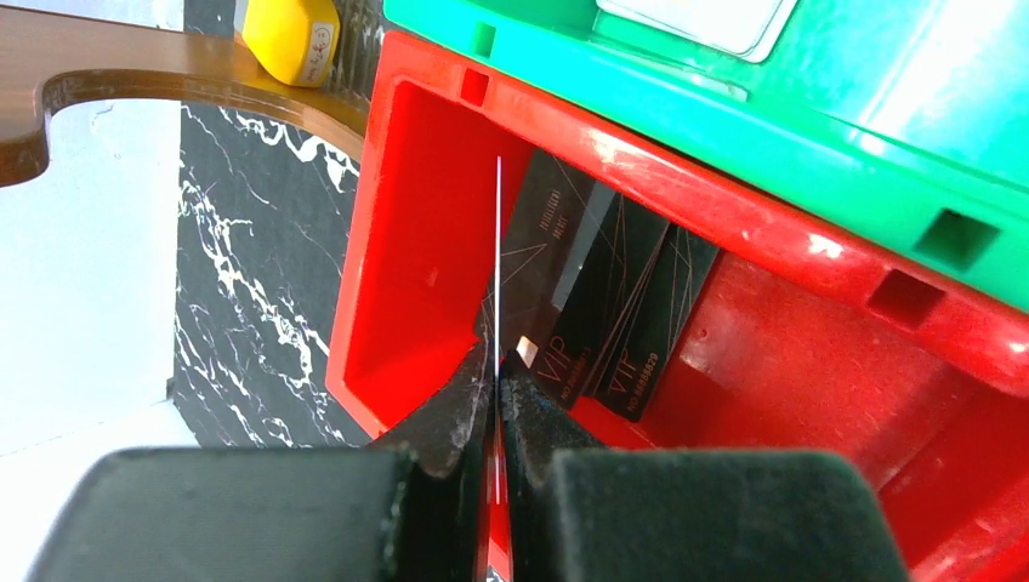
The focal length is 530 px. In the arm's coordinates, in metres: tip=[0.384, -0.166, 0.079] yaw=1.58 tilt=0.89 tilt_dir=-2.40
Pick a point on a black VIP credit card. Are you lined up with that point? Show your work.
Black VIP credit card: pixel (655, 321)
Where the gripper would land if lowered straight down: (583, 319)
Offset right in the picture ≈ 0.024 m
Offset up in the picture ≈ 0.002 m
Picture right, in the arm's axes = (cos(yaw), sin(yaw)) = (cos(1.58), sin(1.58)) = (-0.009, 1.000)
Picture up, in the arm's axes = (-sin(yaw), cos(yaw)) = (-1.000, -0.009)
Move = offset right × picture right + offset up × picture up = 0.024 × (-0.009, 1.000) + 0.002 × (-1.000, -0.009) = (-0.002, 0.024) m
Goal = tip + move = (0.384, -0.166) + (-0.002, 0.024) = (0.382, -0.142) m
Distance to move = √((-0.002)² + 0.024²) = 0.024 m
Lined up (within 0.02 m)? 0.024 ≥ 0.02, so no
